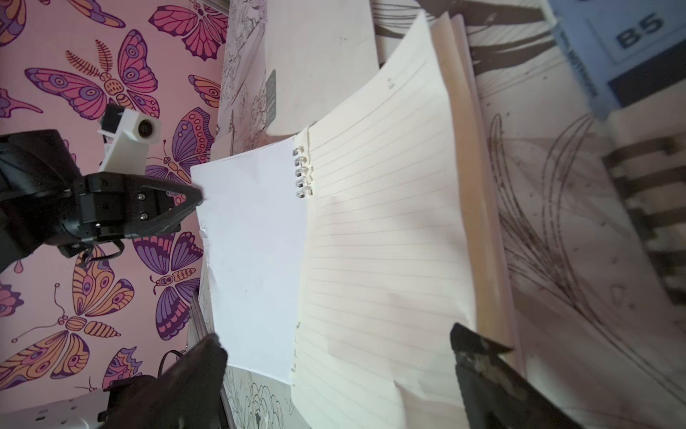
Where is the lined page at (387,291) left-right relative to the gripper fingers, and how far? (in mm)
28 millimeters to the right.
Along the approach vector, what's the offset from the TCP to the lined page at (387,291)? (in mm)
45 millimeters.
